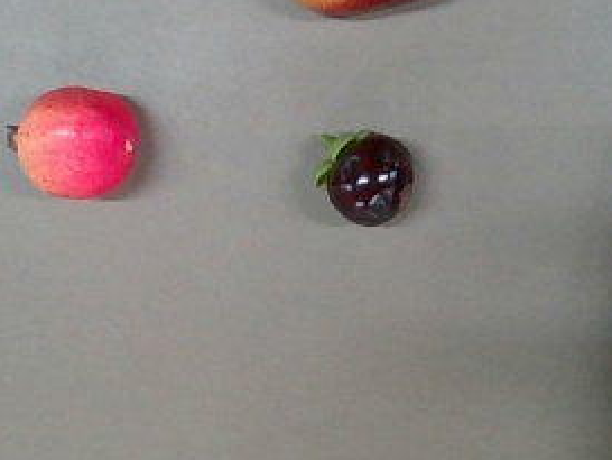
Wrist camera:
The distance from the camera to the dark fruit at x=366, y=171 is 56.2 cm.
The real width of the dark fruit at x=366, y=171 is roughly 6.1 cm.
